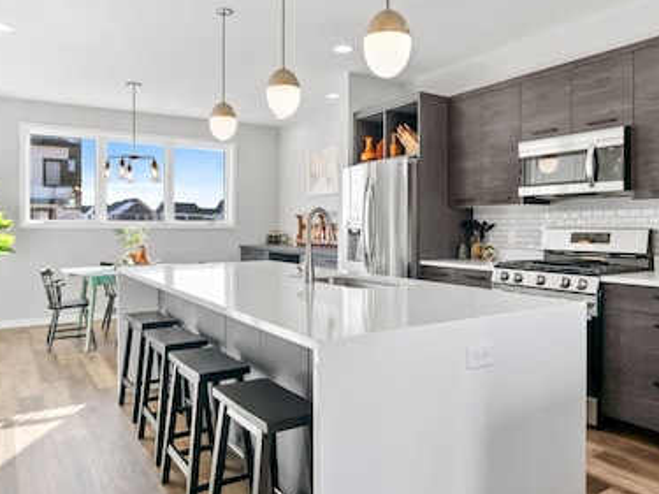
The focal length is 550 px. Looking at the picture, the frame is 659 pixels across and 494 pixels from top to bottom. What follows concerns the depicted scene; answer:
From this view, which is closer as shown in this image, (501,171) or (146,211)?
(501,171)

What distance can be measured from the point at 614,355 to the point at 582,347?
1.39 m

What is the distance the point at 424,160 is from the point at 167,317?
2.39 metres

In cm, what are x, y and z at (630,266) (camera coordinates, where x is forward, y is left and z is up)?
(365, -196, -12)

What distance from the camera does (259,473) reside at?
5.83ft

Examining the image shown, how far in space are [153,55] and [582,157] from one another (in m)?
3.48

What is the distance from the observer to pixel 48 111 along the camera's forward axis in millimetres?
6361

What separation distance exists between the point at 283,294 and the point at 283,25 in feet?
7.36

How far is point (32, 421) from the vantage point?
3.41 metres

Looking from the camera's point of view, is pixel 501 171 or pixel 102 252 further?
pixel 102 252

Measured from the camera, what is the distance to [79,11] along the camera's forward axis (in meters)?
3.65

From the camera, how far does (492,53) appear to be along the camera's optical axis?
4587 mm

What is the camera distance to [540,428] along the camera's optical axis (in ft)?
6.47

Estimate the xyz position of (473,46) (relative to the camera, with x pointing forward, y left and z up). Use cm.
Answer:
(443, -117, 163)

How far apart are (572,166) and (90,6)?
3384 mm

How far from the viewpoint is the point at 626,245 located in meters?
3.72

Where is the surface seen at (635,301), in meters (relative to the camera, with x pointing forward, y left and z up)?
(3.15, -1.72, -0.30)

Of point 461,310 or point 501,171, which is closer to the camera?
point 461,310

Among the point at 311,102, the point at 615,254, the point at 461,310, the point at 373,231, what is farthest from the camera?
the point at 311,102

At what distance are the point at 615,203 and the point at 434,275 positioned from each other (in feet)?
4.62

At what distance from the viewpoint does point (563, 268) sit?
11.8 feet

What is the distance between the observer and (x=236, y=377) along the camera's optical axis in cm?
242

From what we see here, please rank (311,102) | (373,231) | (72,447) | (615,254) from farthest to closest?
(311,102) → (373,231) → (615,254) → (72,447)
